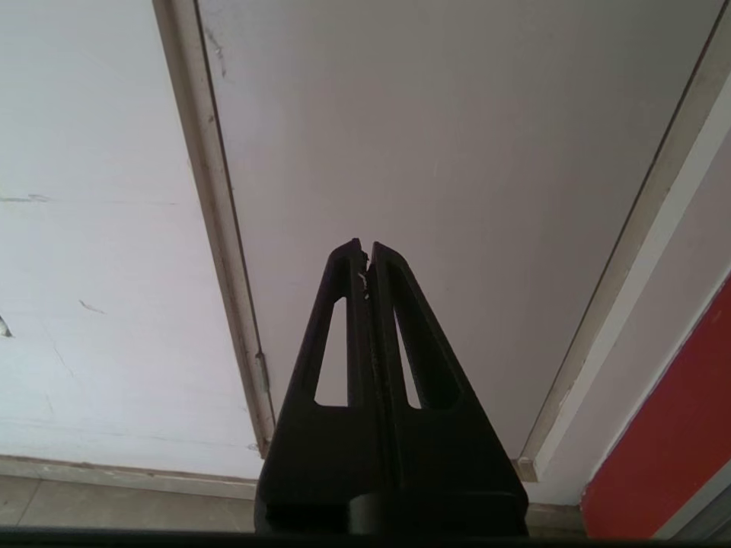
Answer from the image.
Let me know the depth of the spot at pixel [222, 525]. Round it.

About 108 cm

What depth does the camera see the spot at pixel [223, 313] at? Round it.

About 75 cm

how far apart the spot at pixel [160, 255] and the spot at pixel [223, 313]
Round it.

About 13 cm

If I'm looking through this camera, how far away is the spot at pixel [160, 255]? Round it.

About 67 cm

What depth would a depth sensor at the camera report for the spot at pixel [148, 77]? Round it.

About 51 cm

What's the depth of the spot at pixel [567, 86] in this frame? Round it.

About 54 cm

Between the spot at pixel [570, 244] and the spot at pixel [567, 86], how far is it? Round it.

About 21 cm

